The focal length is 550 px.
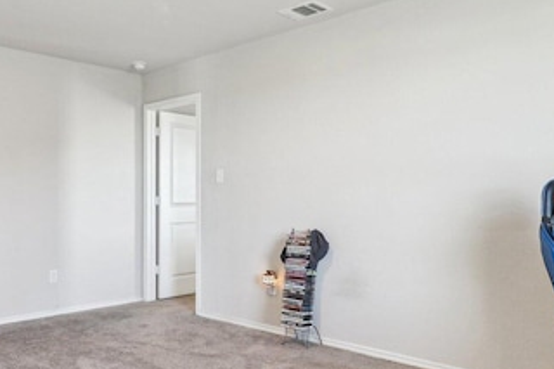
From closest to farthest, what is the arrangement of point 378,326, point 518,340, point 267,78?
point 518,340, point 378,326, point 267,78

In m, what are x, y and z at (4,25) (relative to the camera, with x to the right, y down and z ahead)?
(-2.14, -1.25, 4.09)

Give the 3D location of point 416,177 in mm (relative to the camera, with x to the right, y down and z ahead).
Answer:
(909, -42, 3825)

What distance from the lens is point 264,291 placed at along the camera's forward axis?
4.72 m

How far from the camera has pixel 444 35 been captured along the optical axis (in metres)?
3.73

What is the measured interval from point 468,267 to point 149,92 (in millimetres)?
3690

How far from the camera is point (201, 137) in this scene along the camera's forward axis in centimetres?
520

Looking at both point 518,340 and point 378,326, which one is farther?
point 378,326

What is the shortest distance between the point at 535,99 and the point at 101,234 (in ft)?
13.1

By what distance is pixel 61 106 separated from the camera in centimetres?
513

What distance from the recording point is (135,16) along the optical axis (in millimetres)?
4022

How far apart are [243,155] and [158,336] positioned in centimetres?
172

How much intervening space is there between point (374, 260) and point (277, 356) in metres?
0.97

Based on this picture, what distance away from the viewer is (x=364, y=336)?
4.07 metres

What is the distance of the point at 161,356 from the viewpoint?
3.83 metres

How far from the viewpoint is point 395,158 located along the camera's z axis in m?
3.93

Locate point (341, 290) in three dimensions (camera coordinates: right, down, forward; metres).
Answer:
(0.47, 0.80, 4.20)

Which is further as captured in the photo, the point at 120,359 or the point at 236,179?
the point at 236,179

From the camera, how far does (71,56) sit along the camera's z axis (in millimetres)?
5067

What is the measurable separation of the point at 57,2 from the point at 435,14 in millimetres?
2534

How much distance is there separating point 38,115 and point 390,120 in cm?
318

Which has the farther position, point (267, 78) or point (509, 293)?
point (267, 78)

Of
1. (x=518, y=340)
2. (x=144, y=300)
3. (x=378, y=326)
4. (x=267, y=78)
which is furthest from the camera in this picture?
(x=144, y=300)
